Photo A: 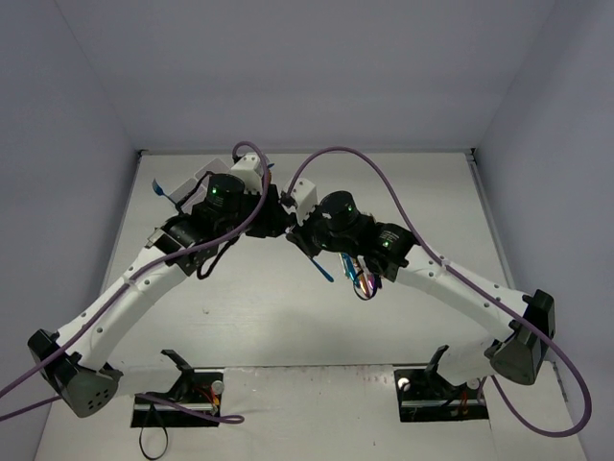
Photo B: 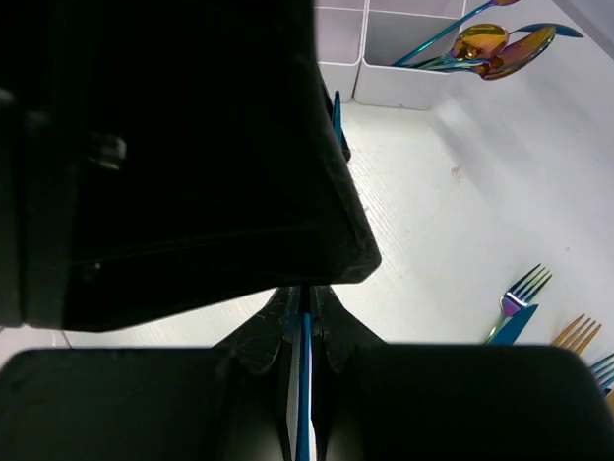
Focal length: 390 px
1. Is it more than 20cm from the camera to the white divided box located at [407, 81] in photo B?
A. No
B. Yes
B.
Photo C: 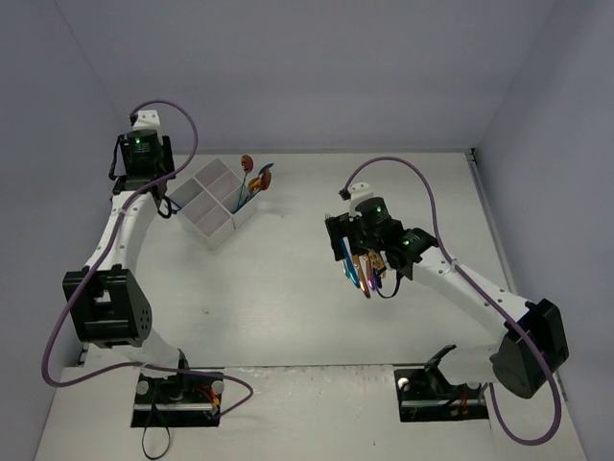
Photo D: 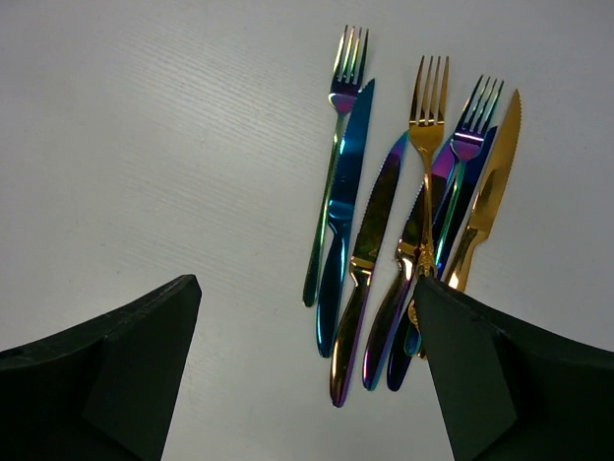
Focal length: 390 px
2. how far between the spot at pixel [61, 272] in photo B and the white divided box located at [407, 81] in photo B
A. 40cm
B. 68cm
A.
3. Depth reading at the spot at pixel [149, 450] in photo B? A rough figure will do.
3cm
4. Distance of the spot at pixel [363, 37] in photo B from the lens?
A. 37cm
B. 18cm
A.
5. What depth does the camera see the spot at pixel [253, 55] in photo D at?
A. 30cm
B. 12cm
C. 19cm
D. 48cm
A.
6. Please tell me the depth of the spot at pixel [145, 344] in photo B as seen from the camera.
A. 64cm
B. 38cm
B.
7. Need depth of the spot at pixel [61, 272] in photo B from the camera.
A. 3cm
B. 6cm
B.
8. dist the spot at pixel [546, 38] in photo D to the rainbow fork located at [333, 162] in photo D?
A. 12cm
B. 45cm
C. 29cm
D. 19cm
D.
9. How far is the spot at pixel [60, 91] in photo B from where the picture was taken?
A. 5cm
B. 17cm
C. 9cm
A.
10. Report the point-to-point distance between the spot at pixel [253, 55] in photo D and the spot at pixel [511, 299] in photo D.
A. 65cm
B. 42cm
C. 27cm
C.
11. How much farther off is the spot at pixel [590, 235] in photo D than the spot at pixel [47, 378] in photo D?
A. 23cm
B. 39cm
A.
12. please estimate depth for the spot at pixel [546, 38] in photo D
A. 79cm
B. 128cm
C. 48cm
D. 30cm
D.
